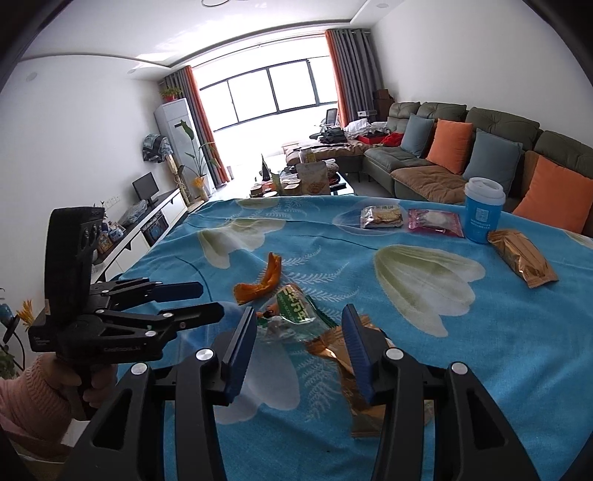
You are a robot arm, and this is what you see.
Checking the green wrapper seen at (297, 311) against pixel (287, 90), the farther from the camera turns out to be pixel (287, 90).
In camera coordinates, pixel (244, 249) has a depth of 31.3cm.
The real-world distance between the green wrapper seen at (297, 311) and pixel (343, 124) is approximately 368.5cm.
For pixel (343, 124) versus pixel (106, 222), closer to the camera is pixel (106, 222).
